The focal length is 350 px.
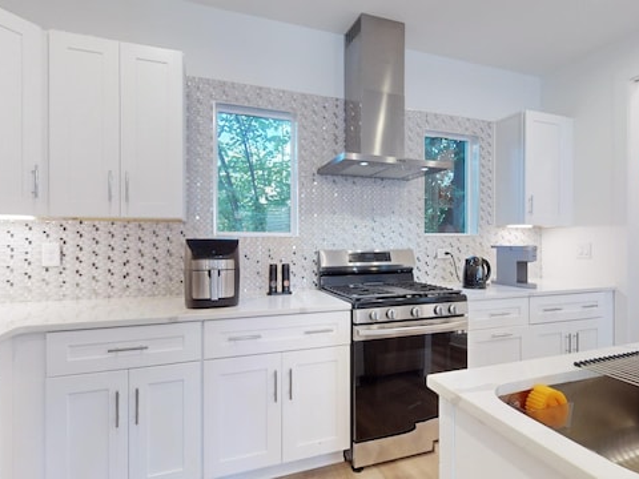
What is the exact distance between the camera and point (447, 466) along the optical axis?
84 cm

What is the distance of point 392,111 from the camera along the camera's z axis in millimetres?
2401

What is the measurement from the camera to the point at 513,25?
2.46 metres

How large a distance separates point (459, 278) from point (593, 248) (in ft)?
3.59

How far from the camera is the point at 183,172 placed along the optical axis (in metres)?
1.99

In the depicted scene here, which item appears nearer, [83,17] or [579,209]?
[83,17]

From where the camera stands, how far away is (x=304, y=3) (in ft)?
7.35

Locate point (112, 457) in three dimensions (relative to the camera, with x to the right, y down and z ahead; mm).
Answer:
(-919, 972, 1600)

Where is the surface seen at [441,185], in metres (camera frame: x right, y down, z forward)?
(1.05, -0.46, 2.97)

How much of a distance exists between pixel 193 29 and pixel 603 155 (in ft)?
10.4

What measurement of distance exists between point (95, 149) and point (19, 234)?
68 cm

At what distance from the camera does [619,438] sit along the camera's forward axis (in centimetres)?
86

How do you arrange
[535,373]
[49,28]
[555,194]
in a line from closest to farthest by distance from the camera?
1. [535,373]
2. [49,28]
3. [555,194]

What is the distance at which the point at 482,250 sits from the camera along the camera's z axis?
3.02 metres

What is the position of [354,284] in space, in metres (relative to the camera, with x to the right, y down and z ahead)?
(0.26, 0.32, 2.50)

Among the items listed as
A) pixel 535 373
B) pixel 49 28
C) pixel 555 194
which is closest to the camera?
pixel 535 373

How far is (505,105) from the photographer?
3.15 meters

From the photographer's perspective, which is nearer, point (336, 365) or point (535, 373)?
point (535, 373)

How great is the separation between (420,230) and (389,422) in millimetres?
1448

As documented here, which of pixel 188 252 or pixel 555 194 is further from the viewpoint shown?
pixel 555 194

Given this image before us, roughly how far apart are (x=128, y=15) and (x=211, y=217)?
1.31 metres

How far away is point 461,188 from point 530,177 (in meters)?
0.54

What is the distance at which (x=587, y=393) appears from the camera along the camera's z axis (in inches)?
35.1
